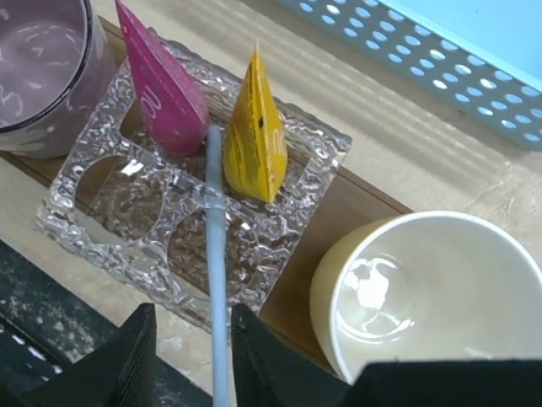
The range from the camera to the tray at pixel (359, 201) is thirty-one centimetres.
Comparing the blue basket at pixel (434, 63) and the brush at pixel (214, 235), the more distant object is the blue basket.
The real-world distance between the pink tube at pixel (161, 95) and the point at (294, 85) is approximately seventeen centimetres.
Comparing how far the point at (49, 311) and the pink tube at pixel (161, 95) are from the camera, the nearer is the pink tube at pixel (161, 95).
